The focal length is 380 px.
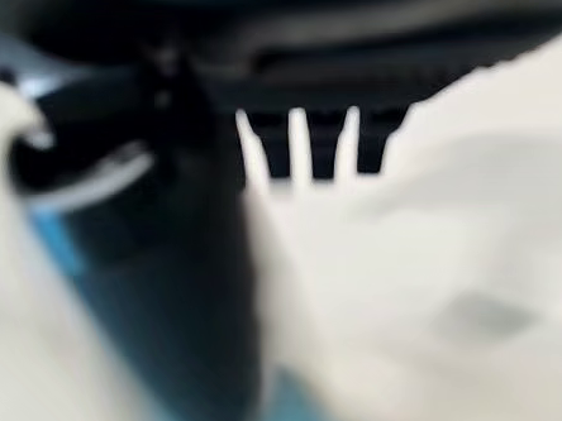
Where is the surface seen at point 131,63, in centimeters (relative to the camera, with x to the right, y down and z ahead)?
(-2.1, -2.1, 5.5)

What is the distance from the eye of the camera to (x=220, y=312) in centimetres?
7.5

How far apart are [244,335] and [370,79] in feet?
0.185

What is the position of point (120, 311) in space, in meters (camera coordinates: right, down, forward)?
(-0.027, 0.017, 0.068)

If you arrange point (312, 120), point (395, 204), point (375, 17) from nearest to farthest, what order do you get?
point (375, 17) → point (312, 120) → point (395, 204)

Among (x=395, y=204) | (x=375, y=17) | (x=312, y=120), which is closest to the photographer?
(x=375, y=17)

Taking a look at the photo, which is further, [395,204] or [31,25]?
[395,204]

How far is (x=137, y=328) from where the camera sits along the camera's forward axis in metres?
0.070

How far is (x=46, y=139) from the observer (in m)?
0.063

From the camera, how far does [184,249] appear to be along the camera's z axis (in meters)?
0.067

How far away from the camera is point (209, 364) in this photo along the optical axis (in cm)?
7.8

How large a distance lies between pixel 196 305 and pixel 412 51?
56 mm

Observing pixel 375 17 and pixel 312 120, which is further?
pixel 312 120

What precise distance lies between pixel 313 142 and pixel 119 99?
7.6cm

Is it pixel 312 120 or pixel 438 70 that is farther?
pixel 312 120

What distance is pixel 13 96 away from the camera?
497 mm

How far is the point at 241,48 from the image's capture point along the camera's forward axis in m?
0.052

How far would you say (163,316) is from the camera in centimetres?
7.0

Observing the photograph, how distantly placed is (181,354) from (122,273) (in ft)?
0.066

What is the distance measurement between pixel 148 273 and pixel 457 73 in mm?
60

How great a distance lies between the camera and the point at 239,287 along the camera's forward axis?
0.256 ft

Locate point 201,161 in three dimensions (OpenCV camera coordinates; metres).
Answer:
(-0.013, -0.009, 0.067)

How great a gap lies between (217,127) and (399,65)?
0.034 meters
